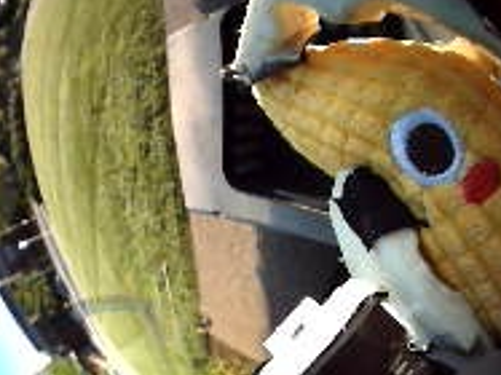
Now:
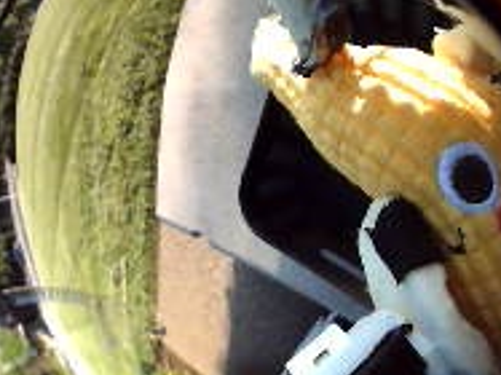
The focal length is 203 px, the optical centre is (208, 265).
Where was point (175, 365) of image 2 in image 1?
[225, 355]
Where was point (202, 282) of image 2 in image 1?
[235, 267]
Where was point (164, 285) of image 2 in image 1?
[204, 278]
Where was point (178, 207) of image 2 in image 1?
[201, 201]
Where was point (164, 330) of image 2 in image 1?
[210, 322]
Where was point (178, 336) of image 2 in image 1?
[223, 324]
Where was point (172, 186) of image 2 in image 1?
[194, 185]
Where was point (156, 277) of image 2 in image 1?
[195, 273]
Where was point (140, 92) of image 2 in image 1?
[149, 118]
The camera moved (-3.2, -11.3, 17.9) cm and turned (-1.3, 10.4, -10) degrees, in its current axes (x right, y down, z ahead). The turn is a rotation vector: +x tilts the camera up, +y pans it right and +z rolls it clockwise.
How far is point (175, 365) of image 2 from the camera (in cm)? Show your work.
Same point in image 1: (225, 355)
Lens distortion: too large to triangulate
Estimated depth ≈ 201.1 cm
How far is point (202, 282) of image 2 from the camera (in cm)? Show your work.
Same point in image 1: (235, 267)
Lens distortion: small
Without the rotation = (235, 267) rotated by (1.3, -10.4, 10) degrees = (198, 264)
Disparity in y = 264 − 282 = -18 px
Pixels from centre = 264 − 265 = -1 px
Depth = (focal length × move down − pixels from centre × move ahead) ÷ disparity = (203 × (-11.3) − (-1) × 17.9) ÷ (-18) = (-2293.9 − (-17.9)) ÷ (-18) = -2276 ÷ (-18) = 126.4 cm
